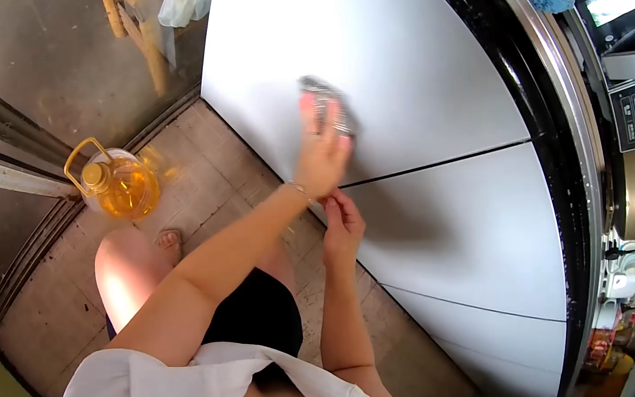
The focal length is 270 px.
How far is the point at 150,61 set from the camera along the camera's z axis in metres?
0.583

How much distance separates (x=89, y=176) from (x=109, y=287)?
203 mm

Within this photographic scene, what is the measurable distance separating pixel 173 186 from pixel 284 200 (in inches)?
20.89

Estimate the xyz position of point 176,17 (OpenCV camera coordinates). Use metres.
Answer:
(-0.281, -0.376, 0.412)

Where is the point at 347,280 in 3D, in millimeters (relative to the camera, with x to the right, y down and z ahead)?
(45, 118, 379)

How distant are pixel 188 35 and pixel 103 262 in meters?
0.583

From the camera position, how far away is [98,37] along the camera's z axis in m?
0.617

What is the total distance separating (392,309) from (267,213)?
90.4 centimetres

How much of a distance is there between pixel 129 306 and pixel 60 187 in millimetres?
421

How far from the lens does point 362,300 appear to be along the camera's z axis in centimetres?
94.0

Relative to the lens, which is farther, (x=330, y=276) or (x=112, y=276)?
(x=330, y=276)

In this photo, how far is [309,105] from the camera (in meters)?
0.376

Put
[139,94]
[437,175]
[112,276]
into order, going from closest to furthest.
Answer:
[112,276], [437,175], [139,94]

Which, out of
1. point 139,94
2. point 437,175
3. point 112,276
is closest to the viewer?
point 112,276

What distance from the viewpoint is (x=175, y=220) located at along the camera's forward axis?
704mm

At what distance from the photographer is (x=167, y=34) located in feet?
1.637

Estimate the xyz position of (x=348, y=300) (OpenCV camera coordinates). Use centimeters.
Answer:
(4.8, 15.0, 38.1)

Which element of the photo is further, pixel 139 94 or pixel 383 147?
pixel 139 94

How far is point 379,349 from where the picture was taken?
99.9 centimetres

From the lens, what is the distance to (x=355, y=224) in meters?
0.381

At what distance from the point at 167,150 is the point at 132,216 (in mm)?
231

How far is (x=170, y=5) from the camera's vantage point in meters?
0.397
